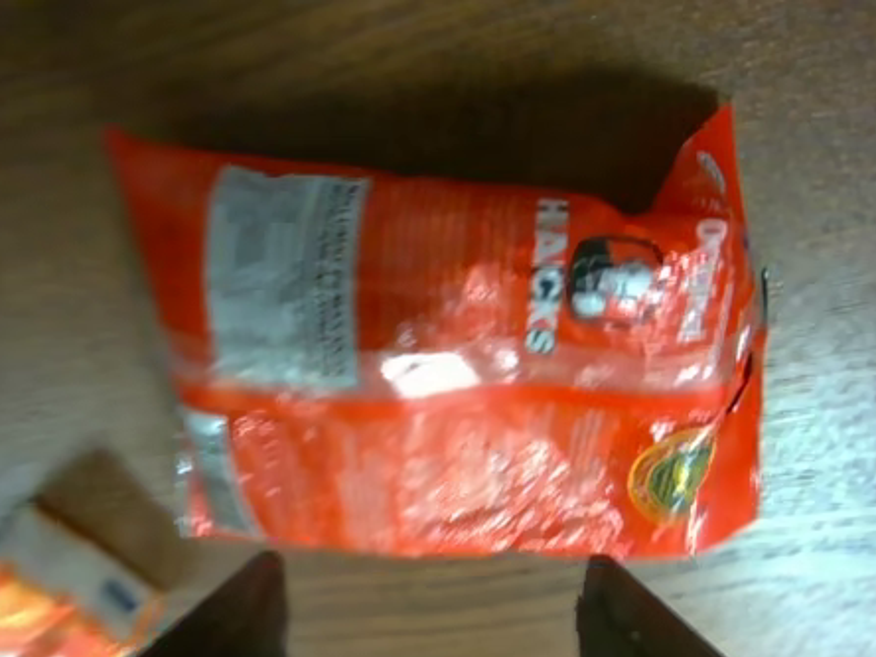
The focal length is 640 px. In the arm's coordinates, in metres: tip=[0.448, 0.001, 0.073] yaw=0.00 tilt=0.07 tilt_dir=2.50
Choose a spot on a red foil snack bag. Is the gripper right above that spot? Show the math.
Red foil snack bag: at (464, 352)
Going straight down, the gripper lands at: (442, 433)
Gap right in the image ~ 0.004 m
Gap up in the image ~ 0.020 m
Image right, in the arm's axes = (cos(yaw), sin(yaw)) = (cos(0.00), sin(0.00)) = (1.000, 0.000)
Image up, in the arm's axes = (-sin(yaw), cos(yaw)) = (0.000, 1.000)
Move = gap right * image right + gap up * image up = 0.004 * (1.000, 0.000) + 0.020 * (0.000, 1.000) = (0.004, 0.020) m
New position = tip + move = (0.448, 0.001) + (0.004, 0.020) = (0.452, 0.021) m
Distance to move = sqrt(0.004**2 + 0.020**2) = 0.02040 m
Lined up (within 0.02 m)? 0.02040 >= 0.02, so no
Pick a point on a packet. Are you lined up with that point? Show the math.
Packet: at (38, 618)
Going straight down, the gripper lands at: (442, 433)
Gap right in the image ~ -0.116 m
Gap up in the image ~ -0.072 m
Image right, in the arm's axes = (cos(yaw), sin(yaw)) = (cos(0.00), sin(0.00)) = (1.000, 0.000)
Image up, in the arm's axes = (-sin(yaw), cos(yaw)) = (0.000, 1.000)
Move = gap right * image right + gap up * image up = -0.116 * (1.000, 0.000) + (-0.072) * (0.000, 1.000) = (-0.116, -0.072) m
New position = tip + move = (0.448, 0.001) + (-0.116, -0.072) = (0.332, -0.071) m
Distance to move = sqrt((-0.116)**2 + (-0.072)**2) = 0.137 m
Lined up (within 0.02 m)? 0.137 >= 0.02, so no
